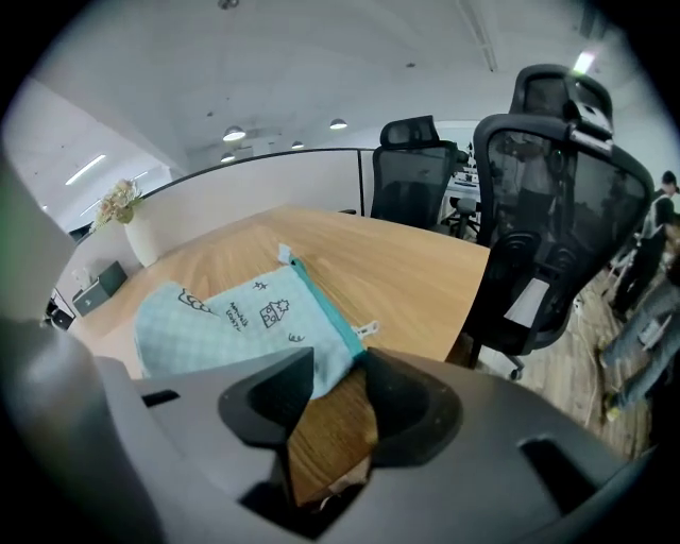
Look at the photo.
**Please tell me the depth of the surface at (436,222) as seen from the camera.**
Looks like 28.5 in.

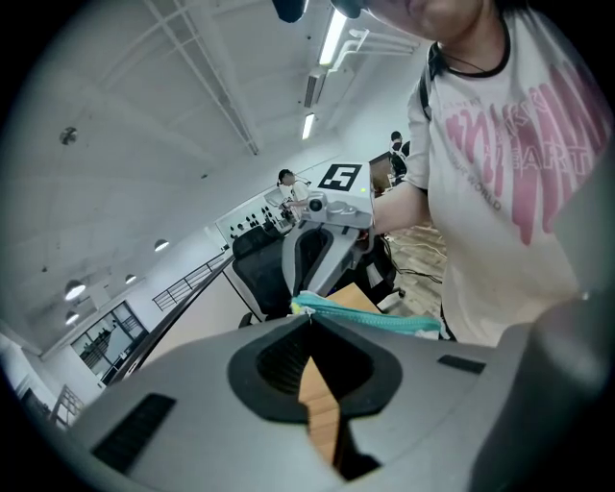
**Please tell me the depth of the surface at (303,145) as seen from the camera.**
Looks like 166.2 in.

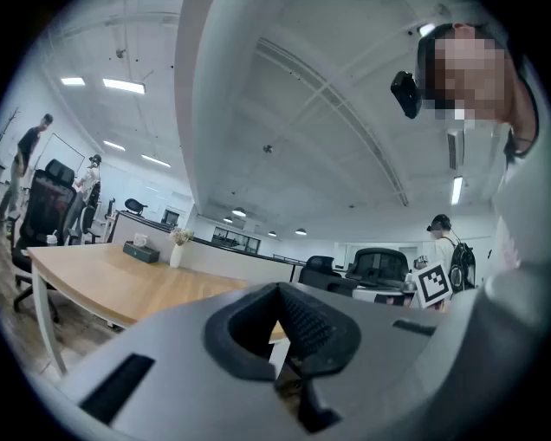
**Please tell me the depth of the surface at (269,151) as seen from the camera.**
Looks like 89.1 in.

